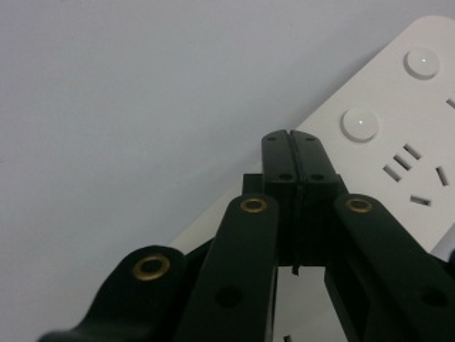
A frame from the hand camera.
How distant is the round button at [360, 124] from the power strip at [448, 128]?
Approximately 3.6 cm.
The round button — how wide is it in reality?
Best guess: 1.5 cm.
